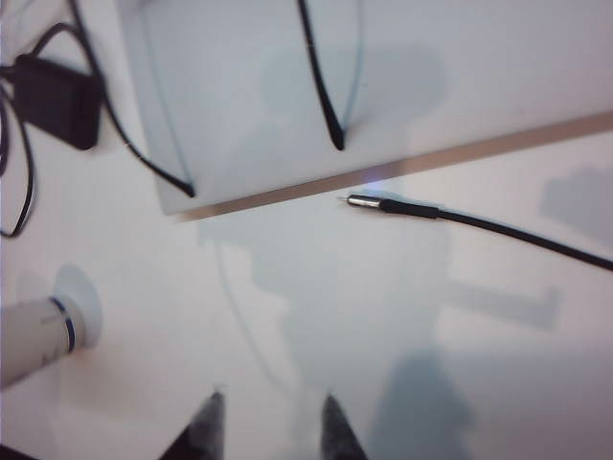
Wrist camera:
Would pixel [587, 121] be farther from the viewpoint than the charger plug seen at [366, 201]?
no
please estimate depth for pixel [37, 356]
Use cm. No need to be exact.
37 centimetres
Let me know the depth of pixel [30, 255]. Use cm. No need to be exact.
44 centimetres
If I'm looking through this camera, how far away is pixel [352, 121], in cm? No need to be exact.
21 centimetres
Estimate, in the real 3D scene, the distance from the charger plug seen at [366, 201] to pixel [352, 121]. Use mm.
41 millimetres
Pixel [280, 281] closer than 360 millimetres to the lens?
yes
